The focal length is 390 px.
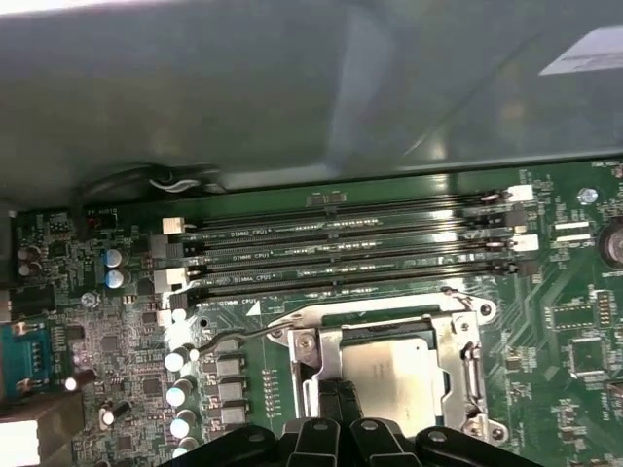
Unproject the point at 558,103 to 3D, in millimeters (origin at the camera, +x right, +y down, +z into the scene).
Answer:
(61, -33, 95)

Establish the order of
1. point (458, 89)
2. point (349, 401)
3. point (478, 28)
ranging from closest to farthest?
point (478, 28) < point (458, 89) < point (349, 401)

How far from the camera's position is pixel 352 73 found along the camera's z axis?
0.237 feet

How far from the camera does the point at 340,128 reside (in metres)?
0.106

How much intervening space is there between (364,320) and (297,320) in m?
0.030

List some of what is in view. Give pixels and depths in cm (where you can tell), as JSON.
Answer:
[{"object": "thin wire lever", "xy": [244, 334]}, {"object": "grey case wall", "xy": [311, 88], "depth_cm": 7.8}]

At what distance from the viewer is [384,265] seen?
0.171 metres

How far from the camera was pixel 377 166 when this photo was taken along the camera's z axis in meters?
0.156

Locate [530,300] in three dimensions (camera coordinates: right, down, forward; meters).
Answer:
(0.099, 0.028, 0.173)

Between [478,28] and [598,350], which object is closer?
[478,28]

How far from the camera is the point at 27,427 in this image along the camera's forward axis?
5.59 inches

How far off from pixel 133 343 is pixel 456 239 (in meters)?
0.151

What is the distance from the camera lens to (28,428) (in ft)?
0.466

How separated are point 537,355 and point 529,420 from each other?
3.0 cm

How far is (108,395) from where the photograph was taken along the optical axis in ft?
0.561

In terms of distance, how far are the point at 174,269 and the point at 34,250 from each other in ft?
0.239

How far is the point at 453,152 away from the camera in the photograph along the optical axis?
144mm

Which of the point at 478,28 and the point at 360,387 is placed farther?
the point at 360,387
